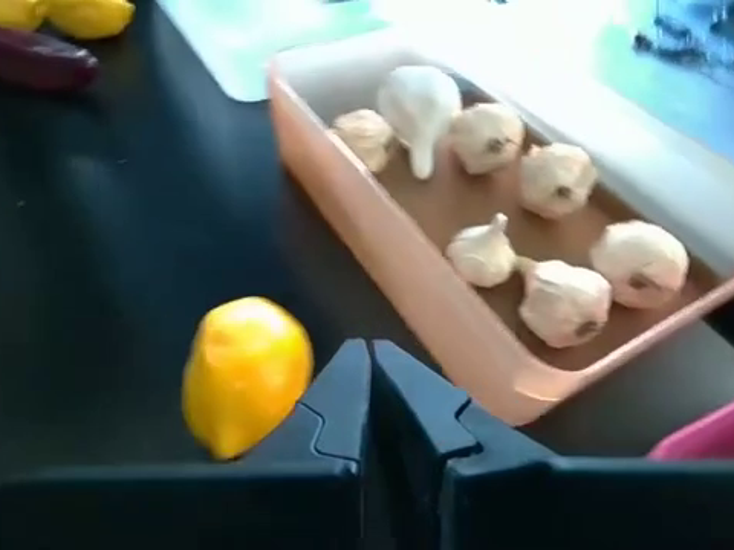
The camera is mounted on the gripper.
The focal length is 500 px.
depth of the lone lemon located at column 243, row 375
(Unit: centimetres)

18

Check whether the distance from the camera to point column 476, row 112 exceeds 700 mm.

No.

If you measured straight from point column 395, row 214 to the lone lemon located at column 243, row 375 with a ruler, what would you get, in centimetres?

10

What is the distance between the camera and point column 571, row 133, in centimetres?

35

